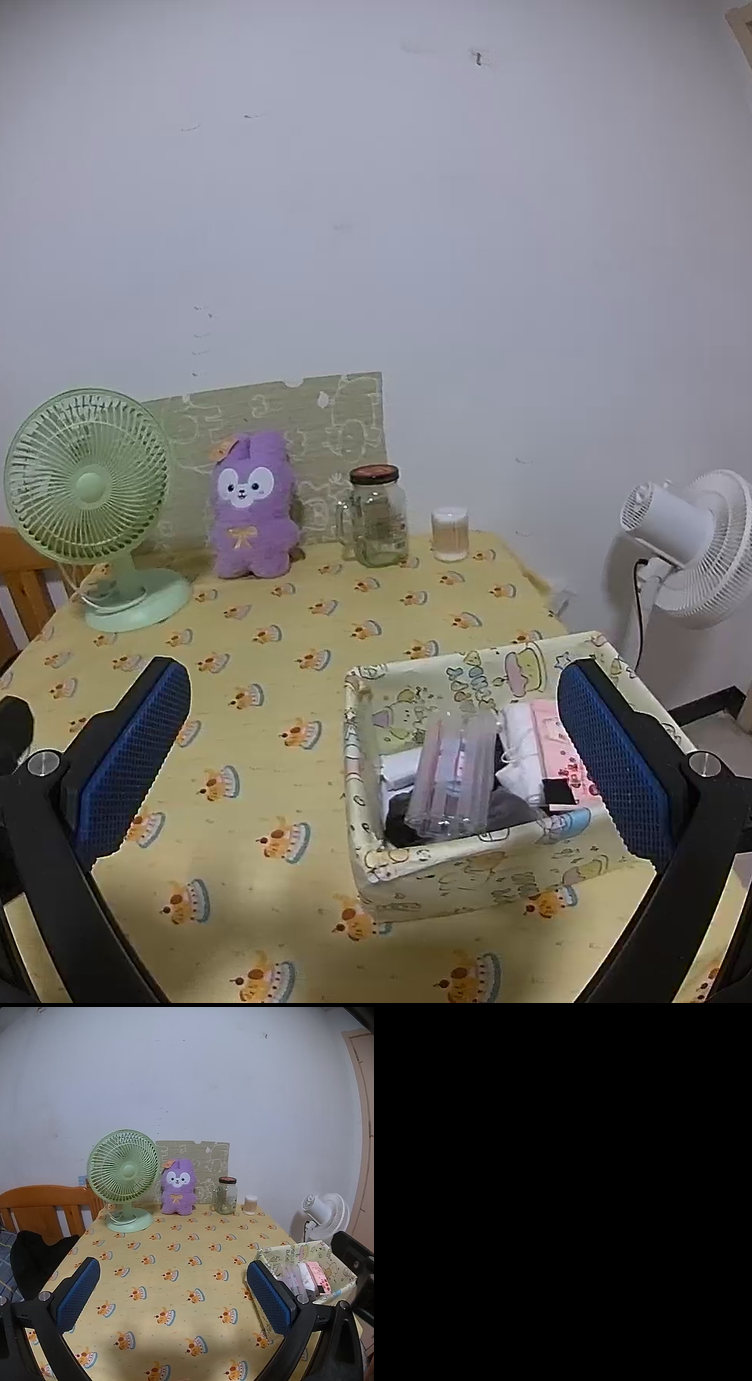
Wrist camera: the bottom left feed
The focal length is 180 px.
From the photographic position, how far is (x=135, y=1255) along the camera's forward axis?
1.411 ft

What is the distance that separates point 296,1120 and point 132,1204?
0.893 metres

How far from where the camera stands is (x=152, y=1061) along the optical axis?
58.6 cm

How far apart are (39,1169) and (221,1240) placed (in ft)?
2.928

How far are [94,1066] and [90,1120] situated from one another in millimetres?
269

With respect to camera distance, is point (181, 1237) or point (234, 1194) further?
point (234, 1194)

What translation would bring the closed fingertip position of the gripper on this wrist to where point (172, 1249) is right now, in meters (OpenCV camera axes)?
(-0.028, 0.107, 0.339)

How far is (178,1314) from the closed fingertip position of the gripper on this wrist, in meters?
0.221

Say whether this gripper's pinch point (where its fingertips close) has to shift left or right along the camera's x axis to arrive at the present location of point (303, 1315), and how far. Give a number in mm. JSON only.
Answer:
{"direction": "right", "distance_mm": 63}

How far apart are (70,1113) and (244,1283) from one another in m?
0.897

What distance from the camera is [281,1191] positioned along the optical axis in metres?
0.815

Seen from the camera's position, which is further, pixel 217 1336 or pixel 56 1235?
pixel 56 1235

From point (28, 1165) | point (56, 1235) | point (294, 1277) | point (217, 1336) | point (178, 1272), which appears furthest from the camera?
point (56, 1235)

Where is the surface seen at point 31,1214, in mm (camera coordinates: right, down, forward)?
(-855, 95, 693)

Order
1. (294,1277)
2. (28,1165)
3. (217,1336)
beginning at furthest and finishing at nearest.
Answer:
(28,1165) > (294,1277) > (217,1336)

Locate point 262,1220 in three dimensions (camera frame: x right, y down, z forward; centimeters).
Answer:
(29.1, 10.0, 63.9)

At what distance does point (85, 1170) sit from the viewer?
2.284 ft

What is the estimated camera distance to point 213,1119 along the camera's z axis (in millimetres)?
692

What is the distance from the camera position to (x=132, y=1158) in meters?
0.460

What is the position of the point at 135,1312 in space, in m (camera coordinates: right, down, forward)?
(-0.090, 0.217, 0.264)

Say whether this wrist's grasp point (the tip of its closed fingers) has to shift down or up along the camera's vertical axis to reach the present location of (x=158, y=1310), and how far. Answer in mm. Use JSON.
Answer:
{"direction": "down", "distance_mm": 169}

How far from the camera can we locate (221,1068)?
24.47 inches

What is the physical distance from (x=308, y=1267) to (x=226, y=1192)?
16.84 inches

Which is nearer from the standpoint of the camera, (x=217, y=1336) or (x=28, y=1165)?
(x=217, y=1336)

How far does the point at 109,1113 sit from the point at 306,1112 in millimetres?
950

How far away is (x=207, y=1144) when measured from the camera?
72.4 centimetres

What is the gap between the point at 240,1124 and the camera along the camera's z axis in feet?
2.319
